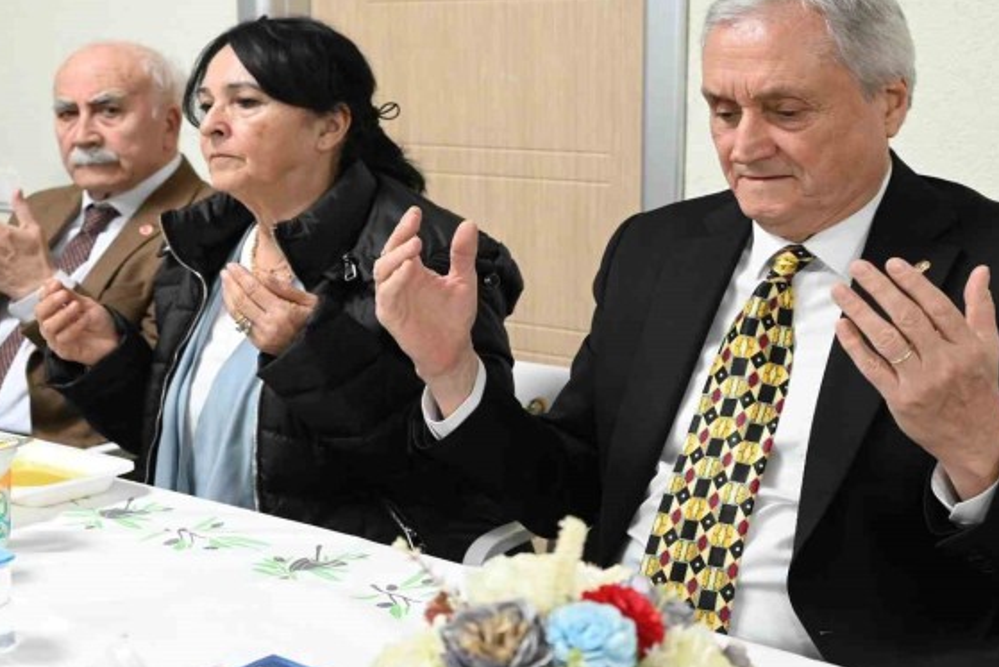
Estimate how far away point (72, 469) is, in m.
1.81
